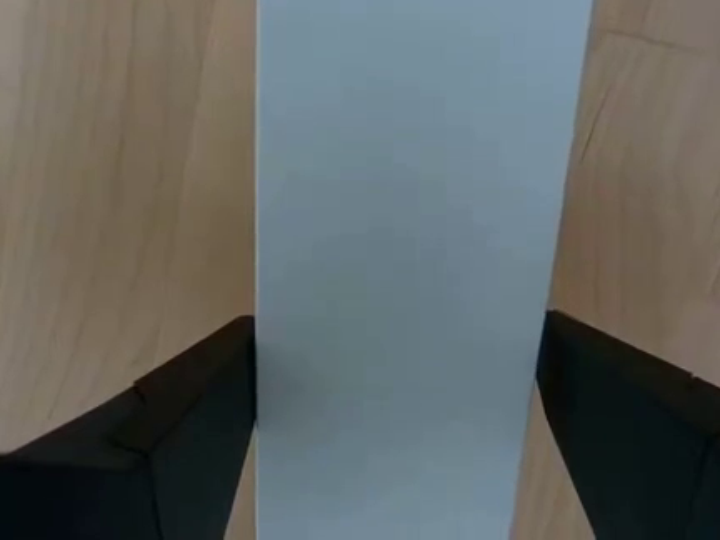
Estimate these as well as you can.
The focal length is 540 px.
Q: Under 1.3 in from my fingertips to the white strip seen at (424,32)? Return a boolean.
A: False
